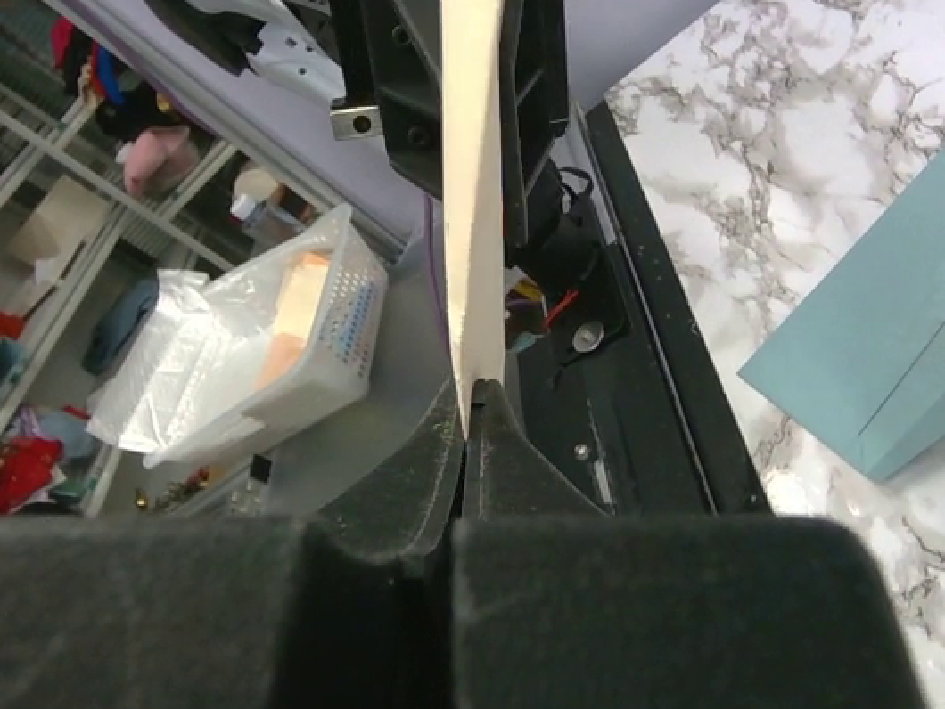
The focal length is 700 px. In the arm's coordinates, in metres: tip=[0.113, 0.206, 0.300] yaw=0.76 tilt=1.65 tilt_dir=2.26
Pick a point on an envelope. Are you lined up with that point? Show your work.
Envelope: pixel (940, 312)
Spot straight below the gripper: (918, 705)
Gap right in the picture: about 0.090 m
Gap up in the picture: about 0.183 m
Picture right, in the arm's axes = (cos(yaw), sin(yaw)) = (cos(0.76), sin(0.76)) = (0.725, 0.689)
Picture up, in the arm's axes = (-sin(yaw), cos(yaw)) = (-0.689, 0.725)
Move = gap right * picture right + gap up * picture up = 0.090 * (0.725, 0.689) + 0.183 * (-0.689, 0.725) = (-0.061, 0.195) m
New position = tip + move = (0.113, 0.206) + (-0.061, 0.195) = (0.052, 0.401) m
Distance to move = sqrt((-0.061)^2 + 0.195^2) = 0.204 m
Lined up (within 0.02 m)? 0.204 >= 0.02, so no
